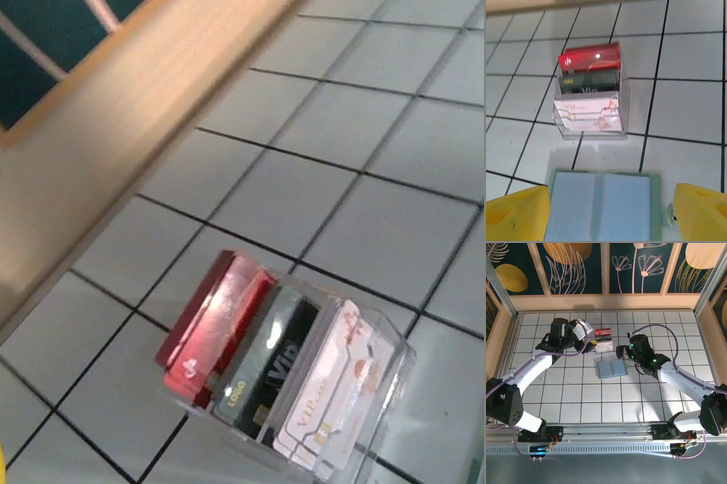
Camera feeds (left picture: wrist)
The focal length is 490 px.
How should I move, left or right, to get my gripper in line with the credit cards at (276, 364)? right
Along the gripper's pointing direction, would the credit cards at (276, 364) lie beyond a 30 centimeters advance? nope
